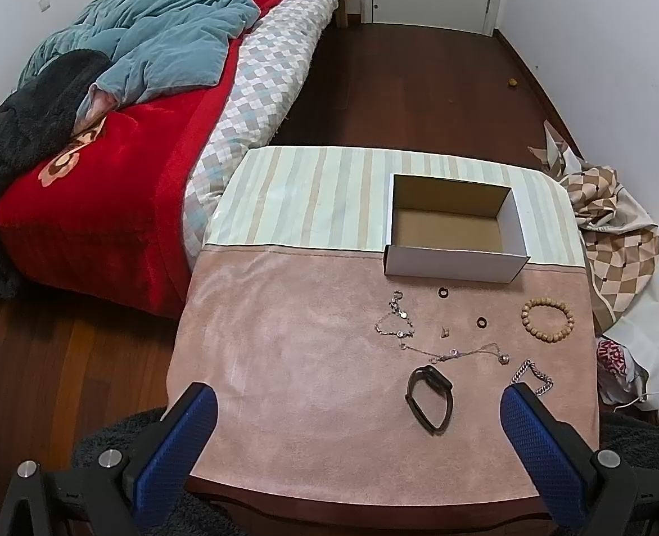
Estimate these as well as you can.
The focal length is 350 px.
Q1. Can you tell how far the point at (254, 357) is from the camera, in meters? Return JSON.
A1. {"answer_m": 0.408}

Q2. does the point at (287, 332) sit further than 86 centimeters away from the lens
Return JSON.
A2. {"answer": false}

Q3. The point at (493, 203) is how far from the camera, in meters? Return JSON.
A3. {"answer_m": 0.463}

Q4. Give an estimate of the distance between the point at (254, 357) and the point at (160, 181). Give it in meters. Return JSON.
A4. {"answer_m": 0.329}

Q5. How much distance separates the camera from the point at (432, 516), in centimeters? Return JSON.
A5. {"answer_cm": 29.9}

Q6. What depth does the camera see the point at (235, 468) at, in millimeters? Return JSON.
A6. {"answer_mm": 338}

